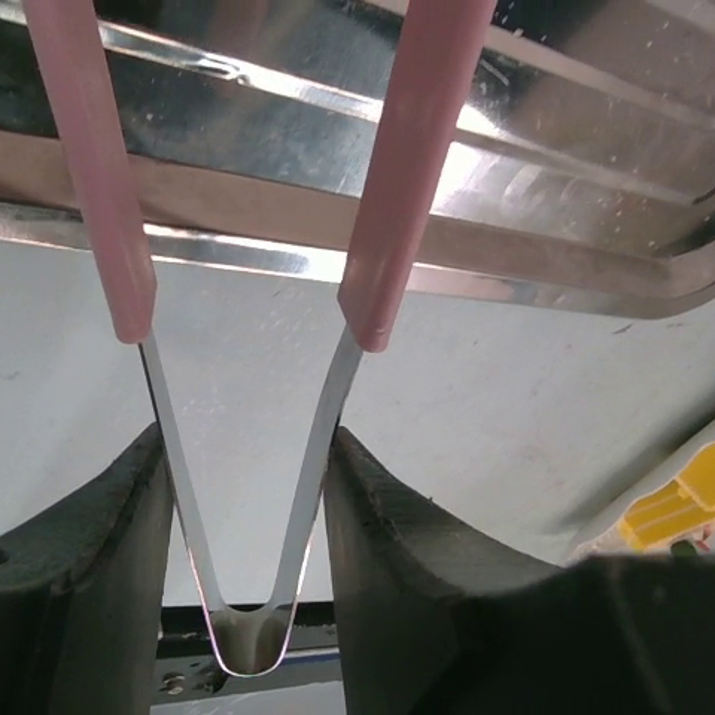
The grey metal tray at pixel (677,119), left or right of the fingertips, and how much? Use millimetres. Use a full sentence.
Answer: For the fingers to line up with the grey metal tray at pixel (677,119), the hand should shift 121 millimetres right.
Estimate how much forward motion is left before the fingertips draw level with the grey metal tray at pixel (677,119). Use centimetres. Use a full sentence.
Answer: Along the gripper's pointing direction, the grey metal tray at pixel (677,119) lies ahead of the fingertips by 8.6 centimetres.
